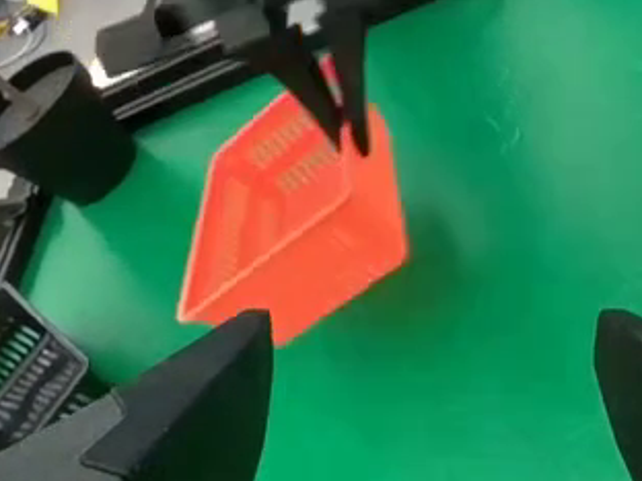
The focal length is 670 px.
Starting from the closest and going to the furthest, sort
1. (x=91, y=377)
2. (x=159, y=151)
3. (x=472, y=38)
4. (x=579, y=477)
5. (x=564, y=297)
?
1. (x=579, y=477)
2. (x=564, y=297)
3. (x=91, y=377)
4. (x=472, y=38)
5. (x=159, y=151)

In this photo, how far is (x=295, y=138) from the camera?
0.427m

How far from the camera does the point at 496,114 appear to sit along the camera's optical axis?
0.441 metres

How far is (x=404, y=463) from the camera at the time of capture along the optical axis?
336 mm

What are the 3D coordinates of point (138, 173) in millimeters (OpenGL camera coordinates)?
(-167, 62, -630)

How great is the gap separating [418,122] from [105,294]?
284mm

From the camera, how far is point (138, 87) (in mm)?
686

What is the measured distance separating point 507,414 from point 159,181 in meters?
0.390

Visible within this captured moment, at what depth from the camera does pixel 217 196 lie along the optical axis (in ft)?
1.365

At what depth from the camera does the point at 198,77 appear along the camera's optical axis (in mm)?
645

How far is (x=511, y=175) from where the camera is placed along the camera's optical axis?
405 mm

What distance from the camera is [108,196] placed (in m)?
0.634

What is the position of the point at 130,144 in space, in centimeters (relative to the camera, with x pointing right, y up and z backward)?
(-17.8, 9.0, -64.3)

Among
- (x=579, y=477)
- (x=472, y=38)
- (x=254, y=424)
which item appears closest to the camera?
(x=254, y=424)

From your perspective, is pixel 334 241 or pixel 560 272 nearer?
pixel 334 241

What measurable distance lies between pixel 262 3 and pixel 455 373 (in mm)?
207

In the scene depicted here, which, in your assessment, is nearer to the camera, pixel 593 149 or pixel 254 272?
pixel 254 272

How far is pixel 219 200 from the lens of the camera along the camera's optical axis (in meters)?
0.417

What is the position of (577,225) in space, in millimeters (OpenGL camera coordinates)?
(143, 9, -361)

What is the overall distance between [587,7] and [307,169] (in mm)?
231

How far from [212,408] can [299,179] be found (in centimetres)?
37.0

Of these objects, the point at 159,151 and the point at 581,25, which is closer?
the point at 581,25

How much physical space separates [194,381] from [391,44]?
50.7cm
